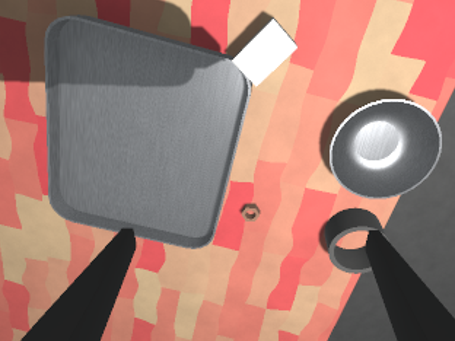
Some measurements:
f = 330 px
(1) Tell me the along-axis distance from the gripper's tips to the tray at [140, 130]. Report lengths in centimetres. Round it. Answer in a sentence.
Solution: The fingertips would come level with the tray at [140, 130] after a forward move of 33 centimeters.
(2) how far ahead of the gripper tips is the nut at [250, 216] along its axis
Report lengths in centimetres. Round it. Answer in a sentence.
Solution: In the pointing direction, the distance still to close between the jaws and the nut at [250, 216] is 31 centimeters.
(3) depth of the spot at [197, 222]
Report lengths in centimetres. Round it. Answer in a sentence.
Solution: The camera depth at the spot at [197, 222] is 55 centimeters.
